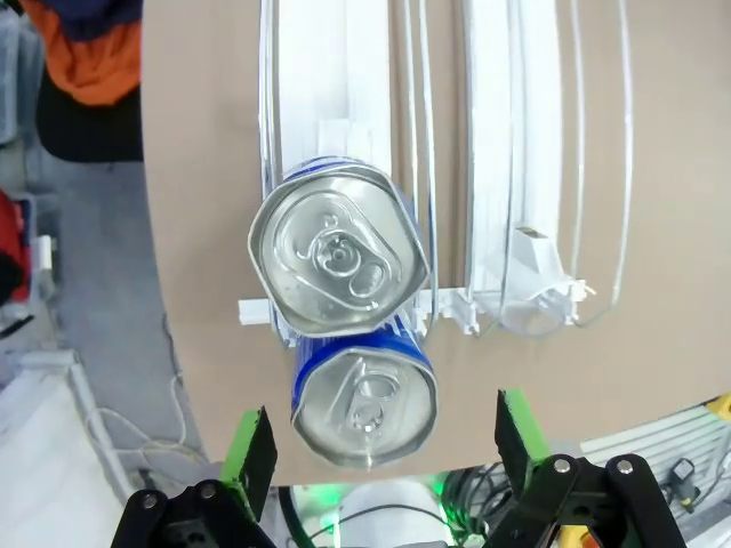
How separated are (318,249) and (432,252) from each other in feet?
0.520

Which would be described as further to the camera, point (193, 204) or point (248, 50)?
point (193, 204)

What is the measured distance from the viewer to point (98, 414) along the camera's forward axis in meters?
1.270

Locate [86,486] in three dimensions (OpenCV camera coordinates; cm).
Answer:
(-110.2, 73.5, 119.2)

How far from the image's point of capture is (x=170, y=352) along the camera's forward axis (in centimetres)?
122.9

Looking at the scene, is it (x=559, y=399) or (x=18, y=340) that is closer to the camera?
(x=559, y=399)

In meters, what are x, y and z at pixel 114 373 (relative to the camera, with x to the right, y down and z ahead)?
(-0.905, 0.275, 1.233)

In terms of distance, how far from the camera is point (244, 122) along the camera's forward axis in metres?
0.227

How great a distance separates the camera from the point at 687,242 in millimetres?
290

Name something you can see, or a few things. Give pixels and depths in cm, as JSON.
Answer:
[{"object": "dispenser", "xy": [504, 137], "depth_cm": 24.1}]

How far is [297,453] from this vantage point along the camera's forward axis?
0.314 metres

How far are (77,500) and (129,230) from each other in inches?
40.77

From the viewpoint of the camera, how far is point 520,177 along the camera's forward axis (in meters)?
0.250

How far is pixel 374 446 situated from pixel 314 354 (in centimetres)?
4.1

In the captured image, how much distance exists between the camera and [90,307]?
114.9 cm

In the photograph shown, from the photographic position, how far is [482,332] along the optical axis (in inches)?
11.52

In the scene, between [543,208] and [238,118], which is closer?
[238,118]
